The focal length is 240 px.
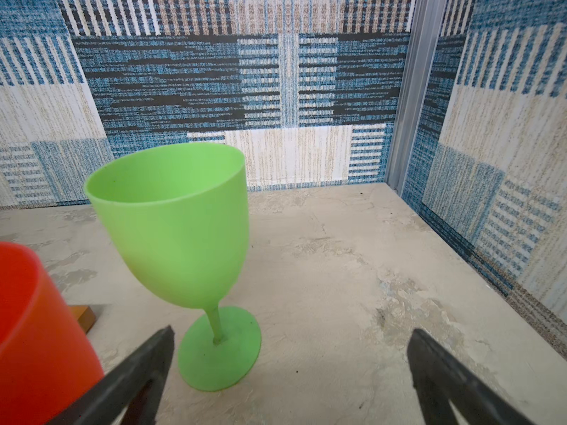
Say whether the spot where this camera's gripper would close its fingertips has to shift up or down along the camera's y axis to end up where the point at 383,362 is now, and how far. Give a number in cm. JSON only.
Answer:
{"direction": "down", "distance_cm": 7.4}

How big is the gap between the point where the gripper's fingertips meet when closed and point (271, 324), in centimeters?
15.8

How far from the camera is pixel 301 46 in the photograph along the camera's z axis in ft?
1.335

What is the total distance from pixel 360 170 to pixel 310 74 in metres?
0.212

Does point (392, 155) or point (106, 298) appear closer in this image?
point (106, 298)

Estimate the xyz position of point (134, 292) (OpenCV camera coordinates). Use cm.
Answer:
(-17.1, 8.6, 28.3)

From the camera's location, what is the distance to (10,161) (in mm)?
450

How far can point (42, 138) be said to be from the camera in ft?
1.439

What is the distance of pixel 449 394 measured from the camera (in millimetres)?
71

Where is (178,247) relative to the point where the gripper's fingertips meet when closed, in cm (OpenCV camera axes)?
(-5.4, -3.3, 2.6)

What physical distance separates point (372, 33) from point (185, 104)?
1.144 feet

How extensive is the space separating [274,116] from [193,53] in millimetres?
162

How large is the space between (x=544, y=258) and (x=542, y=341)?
9.3 centimetres

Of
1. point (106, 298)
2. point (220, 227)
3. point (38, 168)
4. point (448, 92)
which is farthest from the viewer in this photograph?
point (38, 168)

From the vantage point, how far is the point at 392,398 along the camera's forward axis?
18.6 centimetres

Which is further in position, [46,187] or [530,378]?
[46,187]

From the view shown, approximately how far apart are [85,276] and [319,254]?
0.295 m

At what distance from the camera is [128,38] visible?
15.08 inches

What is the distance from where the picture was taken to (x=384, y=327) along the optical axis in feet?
0.769

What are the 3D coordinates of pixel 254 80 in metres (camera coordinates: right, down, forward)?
(-0.051, -0.221, 0.426)

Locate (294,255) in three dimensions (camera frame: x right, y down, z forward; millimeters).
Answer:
(16, 54, 325)

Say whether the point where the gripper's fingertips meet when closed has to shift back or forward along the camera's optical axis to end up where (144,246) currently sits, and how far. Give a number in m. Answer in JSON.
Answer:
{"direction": "forward", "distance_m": 0.023}

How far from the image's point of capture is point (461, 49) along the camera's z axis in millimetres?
340

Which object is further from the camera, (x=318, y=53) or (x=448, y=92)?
(x=318, y=53)

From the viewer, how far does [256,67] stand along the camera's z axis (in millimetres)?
417

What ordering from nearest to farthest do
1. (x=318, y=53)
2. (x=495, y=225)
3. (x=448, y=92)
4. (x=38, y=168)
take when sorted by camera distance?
1. (x=495, y=225)
2. (x=448, y=92)
3. (x=318, y=53)
4. (x=38, y=168)

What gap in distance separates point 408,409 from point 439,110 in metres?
0.407
